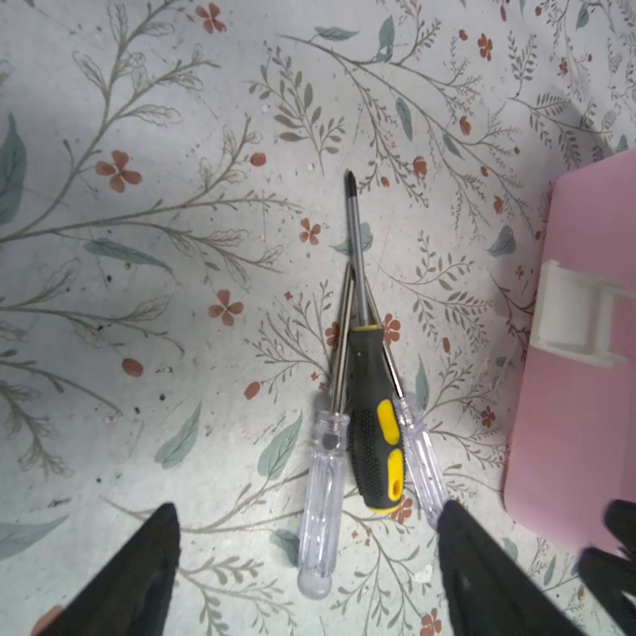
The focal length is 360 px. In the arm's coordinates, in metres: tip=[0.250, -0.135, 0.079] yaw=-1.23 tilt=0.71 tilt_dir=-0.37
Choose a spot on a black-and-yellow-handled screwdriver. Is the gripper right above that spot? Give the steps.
Black-and-yellow-handled screwdriver: pixel (374, 430)
Where the gripper would land: (225, 452)
Offset right in the image ~ 0.065 m
Offset up in the image ~ 0.006 m
Image right, in the arm's axes = (cos(yaw), sin(yaw)) = (cos(-1.23), sin(-1.23)) = (0.334, -0.942)
Image up, in the arm's axes = (-sin(yaw), cos(yaw)) = (0.942, 0.334)
Move = offset right * image right + offset up * image up = 0.065 * (0.334, -0.942) + 0.006 * (0.942, 0.334) = (0.027, -0.059) m
Goal = tip + move = (0.250, -0.135) + (0.027, -0.059) = (0.277, -0.194) m
Distance to move = sqrt(0.027**2 + (-0.059)**2) = 0.065 m
Lined up (within 0.02 m)? 0.065 >= 0.02, so no
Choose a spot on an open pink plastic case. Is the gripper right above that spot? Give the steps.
Open pink plastic case: pixel (613, 412)
Where the gripper would land: (225, 452)
Offset right in the image ~ 0.204 m
Offset up in the image ~ 0.006 m
Image right, in the arm's axes = (cos(yaw), sin(yaw)) = (cos(-1.23), sin(-1.23)) = (0.334, -0.942)
Image up, in the arm's axes = (-sin(yaw), cos(yaw)) = (0.942, 0.334)
Move = offset right * image right + offset up * image up = 0.204 * (0.334, -0.942) + 0.006 * (0.942, 0.334) = (0.074, -0.190) m
Goal = tip + move = (0.250, -0.135) + (0.074, -0.190) = (0.324, -0.325) m
Distance to move = sqrt(0.074**2 + (-0.190)**2) = 0.204 m
Lined up (within 0.02 m)? 0.204 >= 0.02, so no
